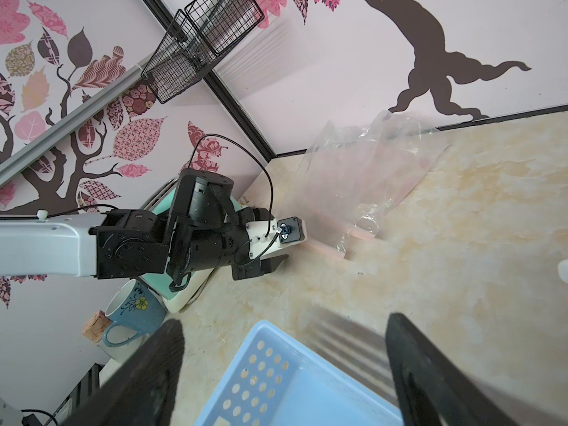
<question>The blue basket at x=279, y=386 - up or down from the gripper axis in the wrist image?</question>
<answer>down</answer>
<question>How much reach is still needed along the approach axis to get level with the blue basket (cm)?</question>
<answer>12</answer>
